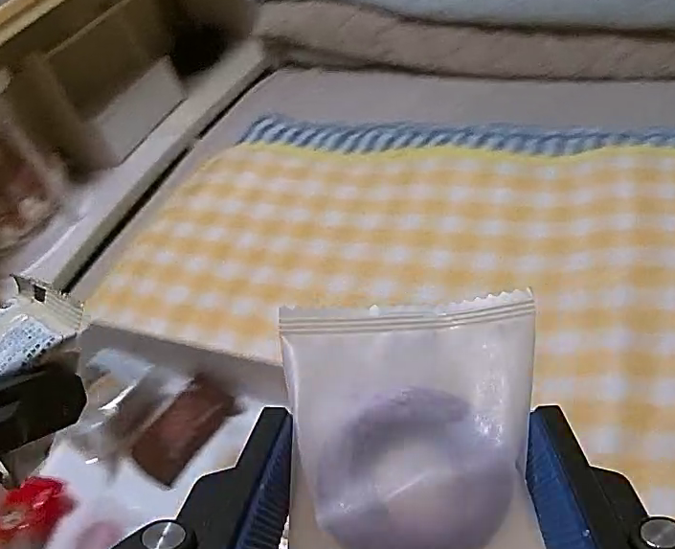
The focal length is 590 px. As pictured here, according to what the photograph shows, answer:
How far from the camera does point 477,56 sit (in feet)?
2.235

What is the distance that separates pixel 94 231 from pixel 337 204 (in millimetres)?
299

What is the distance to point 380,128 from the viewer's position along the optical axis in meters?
0.648

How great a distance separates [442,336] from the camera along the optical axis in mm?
124

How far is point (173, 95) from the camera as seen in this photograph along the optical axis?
0.821 m

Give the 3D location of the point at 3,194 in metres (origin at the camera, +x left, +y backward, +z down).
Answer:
(0.409, -0.631, -0.095)

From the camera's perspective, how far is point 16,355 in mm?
184

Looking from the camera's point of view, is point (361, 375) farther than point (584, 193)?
No

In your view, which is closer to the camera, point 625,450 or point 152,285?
point 625,450

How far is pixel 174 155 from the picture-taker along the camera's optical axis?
741 millimetres

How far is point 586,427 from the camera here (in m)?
0.326

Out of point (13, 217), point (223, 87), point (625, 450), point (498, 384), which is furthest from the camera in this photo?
point (223, 87)

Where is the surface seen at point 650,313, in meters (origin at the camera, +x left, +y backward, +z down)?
(-0.210, -0.359, 0.027)

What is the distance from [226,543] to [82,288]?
0.591 meters

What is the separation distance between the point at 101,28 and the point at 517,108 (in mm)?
584

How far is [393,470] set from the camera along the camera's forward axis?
109 millimetres

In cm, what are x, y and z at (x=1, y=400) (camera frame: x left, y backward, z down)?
(11.2, -16.9, 4.1)

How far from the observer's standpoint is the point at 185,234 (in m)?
0.582

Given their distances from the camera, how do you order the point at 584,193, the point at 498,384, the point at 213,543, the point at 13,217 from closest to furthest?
1. the point at 213,543
2. the point at 498,384
3. the point at 584,193
4. the point at 13,217

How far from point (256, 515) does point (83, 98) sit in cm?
80.2

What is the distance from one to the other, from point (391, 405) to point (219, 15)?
1.006 meters

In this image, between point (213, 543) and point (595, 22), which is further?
point (595, 22)

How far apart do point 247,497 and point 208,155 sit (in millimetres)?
674
